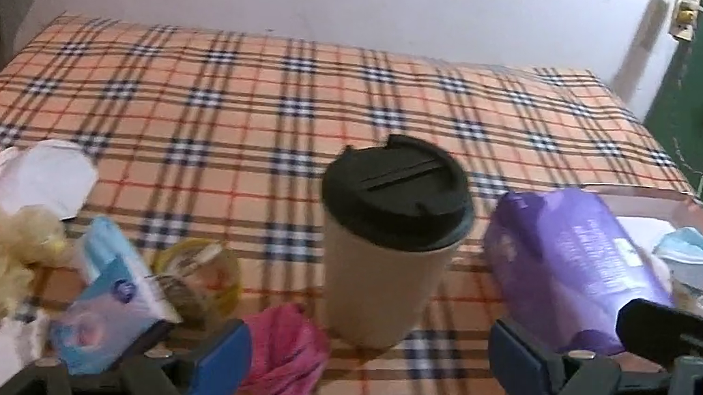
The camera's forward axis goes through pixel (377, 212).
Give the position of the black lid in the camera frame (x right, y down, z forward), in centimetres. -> (1.5, -1.0, 26.0)
